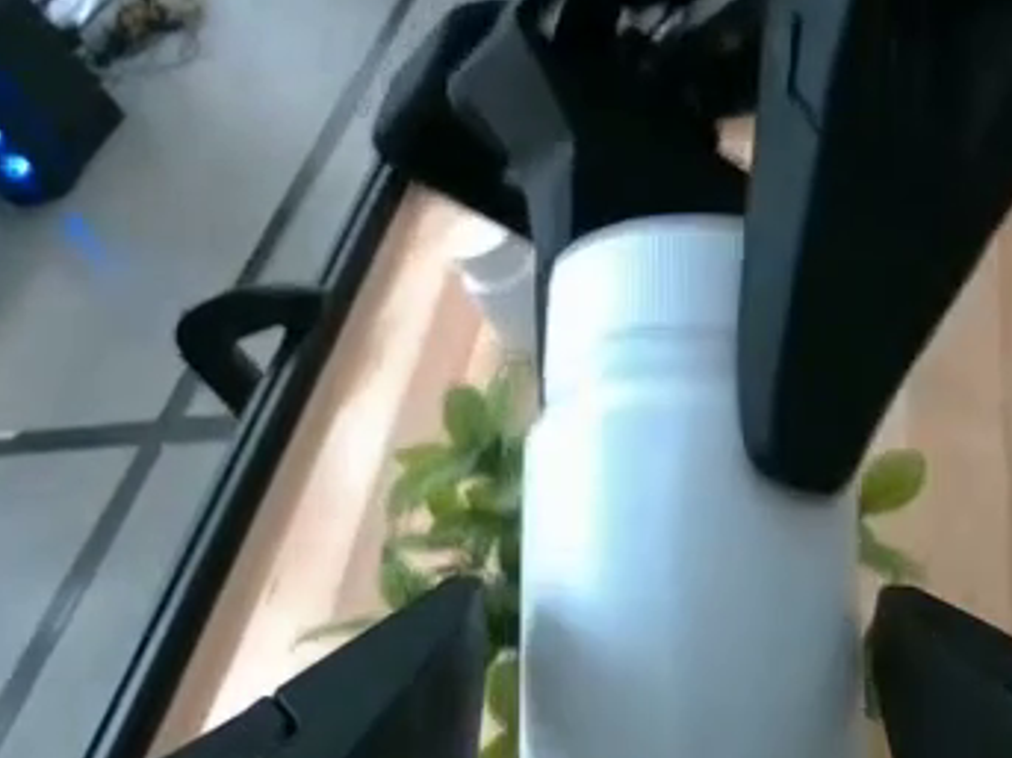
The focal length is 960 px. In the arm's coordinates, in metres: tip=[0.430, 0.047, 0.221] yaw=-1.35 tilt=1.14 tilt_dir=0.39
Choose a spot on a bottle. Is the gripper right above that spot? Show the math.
Bottle: pixel (685, 638)
Spot straight below the gripper: (696, 634)
Offset right in the image ≈ 0.001 m
Offset up in the image ≈ -0.006 m
Image right, in the arm's axes = (cos(yaw), sin(yaw)) = (cos(-1.35), sin(-1.35)) = (0.219, -0.976)
Image up, in the arm's axes = (-sin(yaw), cos(yaw)) = (0.976, 0.219)
Move = offset right · image right + offset up · image up = 0.001 · (0.219, -0.976) + (-0.006) · (0.976, 0.219) = (-0.006, -0.002) m
New position = tip + move = (0.430, 0.047) + (-0.006, -0.002) = (0.424, 0.045) m
Length of the move = √((-0.006)² + (-0.002)²) = 0.006 m
Lined up (within 0.02 m)? 0.006 < 0.02, so yes
